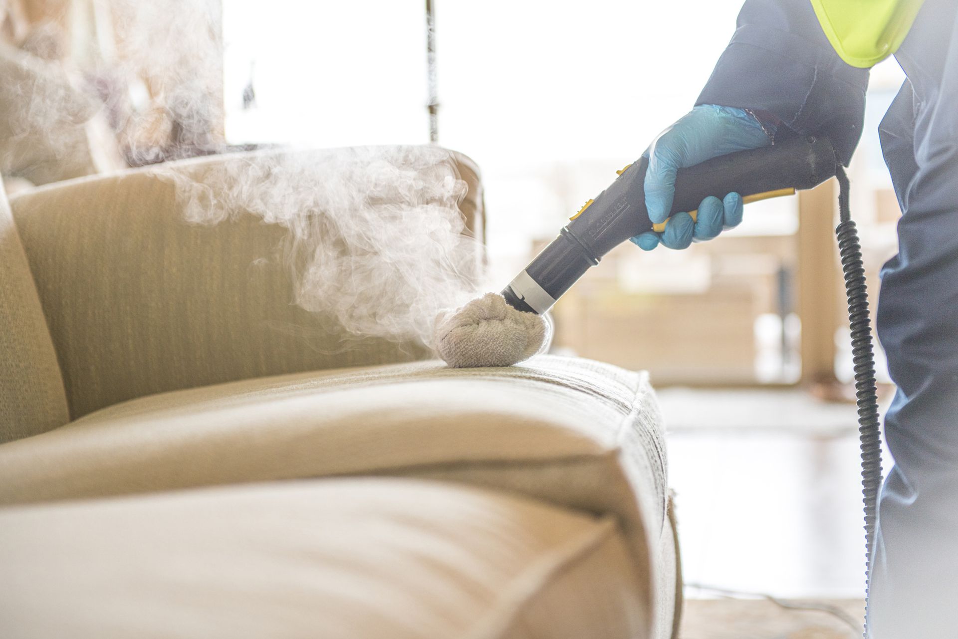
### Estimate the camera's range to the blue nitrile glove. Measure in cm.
74.8 centimeters

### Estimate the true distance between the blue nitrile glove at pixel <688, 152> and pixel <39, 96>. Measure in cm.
71.8 centimeters

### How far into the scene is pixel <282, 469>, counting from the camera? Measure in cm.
52.1 centimeters

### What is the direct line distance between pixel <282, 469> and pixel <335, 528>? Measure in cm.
9.1 centimeters

